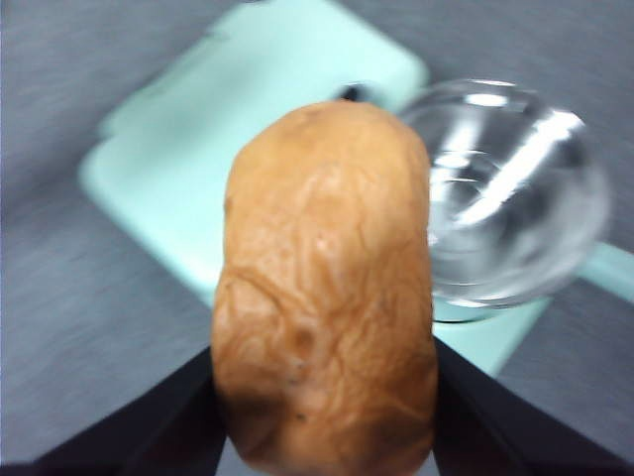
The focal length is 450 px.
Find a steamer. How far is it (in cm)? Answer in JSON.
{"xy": [504, 197], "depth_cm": 34.0}
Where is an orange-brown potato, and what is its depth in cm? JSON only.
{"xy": [328, 297], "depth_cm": 7.9}
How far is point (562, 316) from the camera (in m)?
0.40
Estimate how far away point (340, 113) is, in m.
0.10
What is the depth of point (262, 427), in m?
0.08
